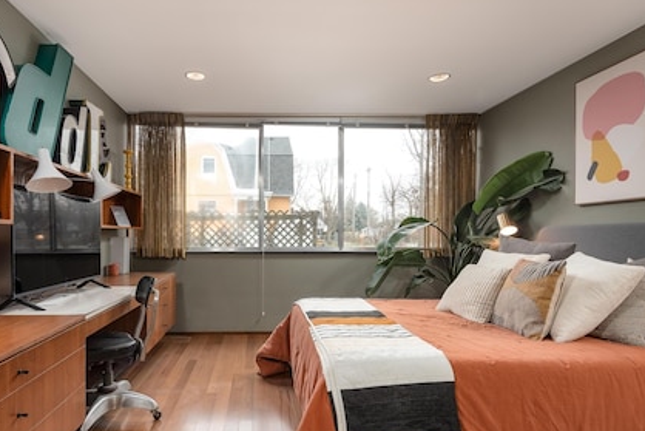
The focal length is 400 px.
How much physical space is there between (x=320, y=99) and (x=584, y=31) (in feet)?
6.61

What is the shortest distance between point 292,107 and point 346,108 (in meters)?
0.57

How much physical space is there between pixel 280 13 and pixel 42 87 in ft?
4.79

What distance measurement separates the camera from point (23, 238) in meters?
1.99

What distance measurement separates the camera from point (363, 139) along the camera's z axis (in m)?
4.74

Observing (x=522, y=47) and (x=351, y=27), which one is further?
(x=522, y=47)

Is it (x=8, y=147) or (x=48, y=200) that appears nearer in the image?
(x=8, y=147)

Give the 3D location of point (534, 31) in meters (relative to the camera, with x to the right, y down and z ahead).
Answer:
(1.33, -1.17, 2.90)

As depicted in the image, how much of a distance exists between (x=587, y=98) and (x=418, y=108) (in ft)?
4.93

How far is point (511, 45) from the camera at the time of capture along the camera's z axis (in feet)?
10.2

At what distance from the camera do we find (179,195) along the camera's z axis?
421cm

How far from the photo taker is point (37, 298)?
2.17m

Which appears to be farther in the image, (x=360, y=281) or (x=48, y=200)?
(x=360, y=281)

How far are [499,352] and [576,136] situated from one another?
2249 millimetres

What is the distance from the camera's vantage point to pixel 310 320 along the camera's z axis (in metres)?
2.42

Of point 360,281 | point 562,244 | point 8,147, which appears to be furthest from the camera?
point 360,281

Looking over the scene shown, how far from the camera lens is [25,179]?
2.21 metres

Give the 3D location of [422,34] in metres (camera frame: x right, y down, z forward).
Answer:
(0.62, -1.17, 2.82)

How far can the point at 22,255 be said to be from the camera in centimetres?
199

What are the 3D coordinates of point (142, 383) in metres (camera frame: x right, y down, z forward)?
(-1.35, 1.26, 2.80)

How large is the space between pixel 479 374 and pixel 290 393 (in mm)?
1513

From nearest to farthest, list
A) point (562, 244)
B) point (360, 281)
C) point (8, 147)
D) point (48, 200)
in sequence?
point (8, 147)
point (48, 200)
point (562, 244)
point (360, 281)

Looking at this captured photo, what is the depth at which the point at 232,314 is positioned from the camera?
14.2ft
